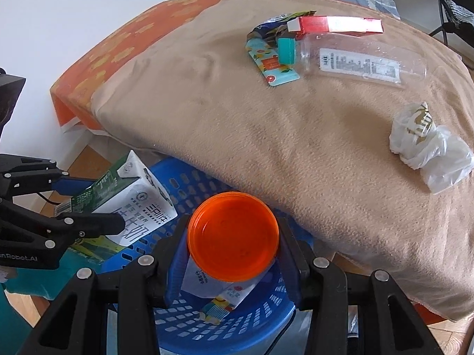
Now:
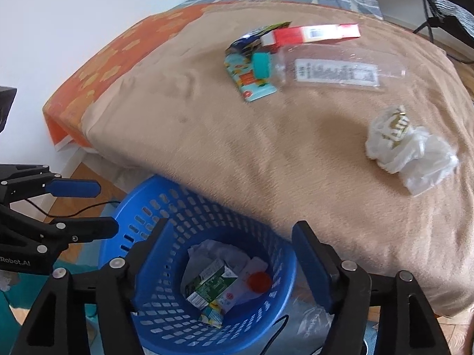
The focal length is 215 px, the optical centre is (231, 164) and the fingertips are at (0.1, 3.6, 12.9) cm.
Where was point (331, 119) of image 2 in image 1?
[354, 110]
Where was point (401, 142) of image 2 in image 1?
[425, 138]
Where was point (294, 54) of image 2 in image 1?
[319, 43]
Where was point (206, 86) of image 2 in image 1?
[227, 69]
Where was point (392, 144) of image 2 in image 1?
[417, 139]
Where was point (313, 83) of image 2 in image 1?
[337, 73]
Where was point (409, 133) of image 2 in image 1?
[432, 130]
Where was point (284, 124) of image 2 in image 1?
[307, 112]
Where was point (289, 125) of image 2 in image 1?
[312, 113]
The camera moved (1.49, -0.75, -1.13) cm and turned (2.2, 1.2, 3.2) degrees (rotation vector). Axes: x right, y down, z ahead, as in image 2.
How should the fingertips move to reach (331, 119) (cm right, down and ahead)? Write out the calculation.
In image 1: (354, 110)
Lens distortion: too large to triangulate
Estimated depth ≈ 20.6 cm
Right of the camera ≈ 10.6 cm
Down from the camera ≈ -4.8 cm
From the fingertips = (right, down, depth) - fingertips = (10.6, -4.8, 20.6) - (0.1, 3.6, 12.9) = (10.5, -8.4, 7.7) cm
Would the fingertips close on that exact spot? no
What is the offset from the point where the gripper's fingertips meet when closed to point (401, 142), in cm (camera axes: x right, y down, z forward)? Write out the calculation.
In image 1: (425, 138)
Lens distortion: too large to triangulate
Estimated depth ≈ 13.9 cm
Right of the camera ≈ 14.5 cm
Down from the camera ≈ -1.9 cm
From the fingertips = (right, down, depth) - fingertips = (14.5, -1.9, 13.9) - (0.1, 3.6, 12.9) = (14.4, -5.5, 1.0) cm
Would the fingertips close on that exact spot? no
